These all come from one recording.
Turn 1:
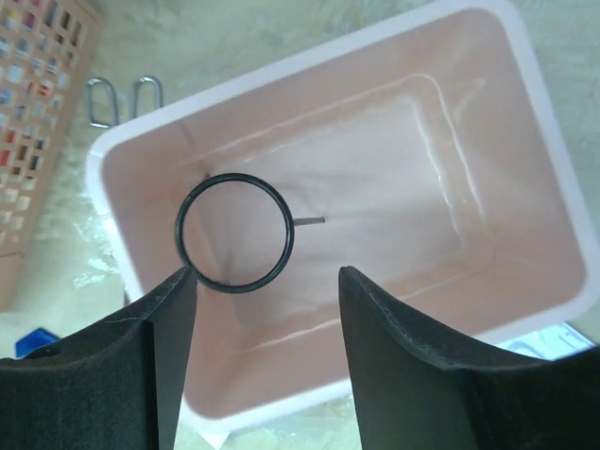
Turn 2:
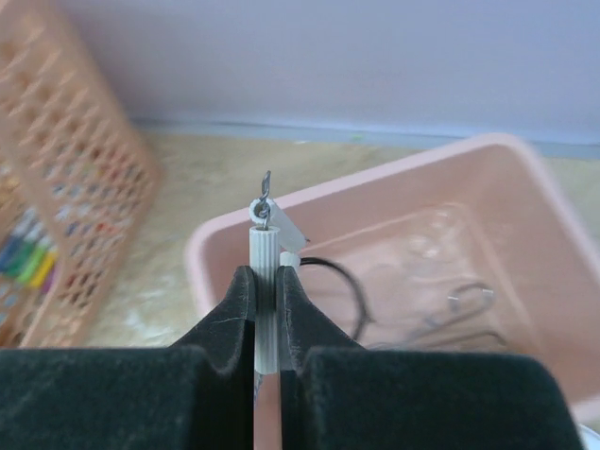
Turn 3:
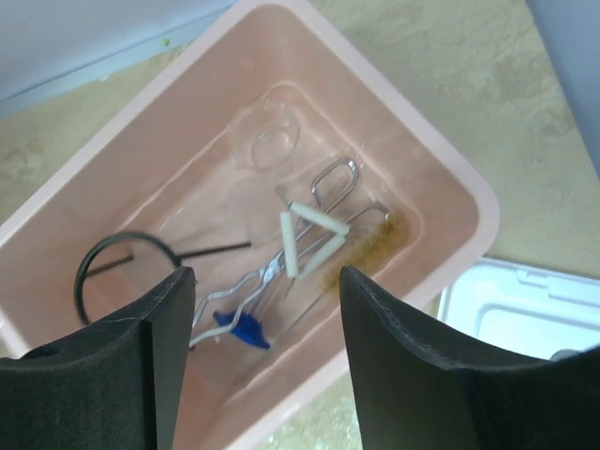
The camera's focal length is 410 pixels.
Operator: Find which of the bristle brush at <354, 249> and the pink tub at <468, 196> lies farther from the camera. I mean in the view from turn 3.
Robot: bristle brush
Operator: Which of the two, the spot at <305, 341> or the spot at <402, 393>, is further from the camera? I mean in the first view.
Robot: spot at <305, 341>
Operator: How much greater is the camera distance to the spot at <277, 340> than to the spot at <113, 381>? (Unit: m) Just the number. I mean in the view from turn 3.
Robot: 0.299
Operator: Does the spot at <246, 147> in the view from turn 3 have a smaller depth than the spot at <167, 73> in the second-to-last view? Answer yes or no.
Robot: Yes.
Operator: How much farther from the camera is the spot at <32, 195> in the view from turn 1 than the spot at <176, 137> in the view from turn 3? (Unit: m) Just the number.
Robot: 0.072
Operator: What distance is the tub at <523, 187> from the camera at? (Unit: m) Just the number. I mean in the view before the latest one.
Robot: 0.348
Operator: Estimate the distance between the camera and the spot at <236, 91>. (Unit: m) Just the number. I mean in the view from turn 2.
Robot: 0.477
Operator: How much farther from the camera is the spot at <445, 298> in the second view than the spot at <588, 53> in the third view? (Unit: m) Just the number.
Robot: 0.069
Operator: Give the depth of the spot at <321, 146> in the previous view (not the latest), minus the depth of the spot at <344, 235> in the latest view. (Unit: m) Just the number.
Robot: 0.149
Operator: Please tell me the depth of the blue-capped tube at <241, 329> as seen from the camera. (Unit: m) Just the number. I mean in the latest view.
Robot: 0.339
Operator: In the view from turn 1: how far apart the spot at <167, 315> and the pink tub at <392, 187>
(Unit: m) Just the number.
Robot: 0.328
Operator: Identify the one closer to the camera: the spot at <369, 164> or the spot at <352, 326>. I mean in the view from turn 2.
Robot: spot at <352, 326>
